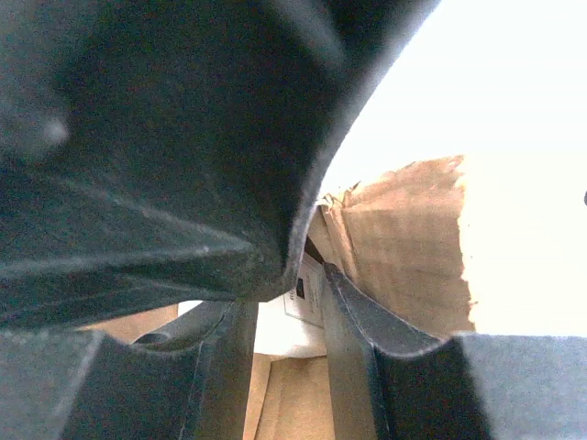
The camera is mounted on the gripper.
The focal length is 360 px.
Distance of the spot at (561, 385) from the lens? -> 1.2 in
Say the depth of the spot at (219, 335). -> 3.0 in
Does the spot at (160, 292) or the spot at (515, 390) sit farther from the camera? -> the spot at (160, 292)
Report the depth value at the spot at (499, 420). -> 1.1 in
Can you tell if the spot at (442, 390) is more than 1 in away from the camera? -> yes
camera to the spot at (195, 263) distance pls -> 2.7 in
